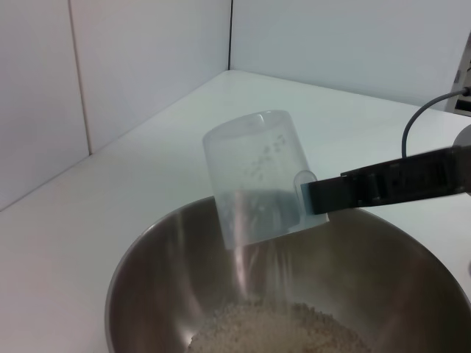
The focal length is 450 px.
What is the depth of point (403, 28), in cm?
71.6
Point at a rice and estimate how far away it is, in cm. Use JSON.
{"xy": [276, 332], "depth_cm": 35.5}
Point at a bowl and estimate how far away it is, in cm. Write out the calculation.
Pixel: (148, 273)
Edge pixels: (114, 275), (451, 275)
Size in pixels = 451 − 114 = 337 px
Physical size ≈ 21.9 cm
Depth = focal length × physical size / size in pixels = 450 × 21.9 / 337 = 29.2 cm
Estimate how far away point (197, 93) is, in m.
0.769
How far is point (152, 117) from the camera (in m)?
0.682
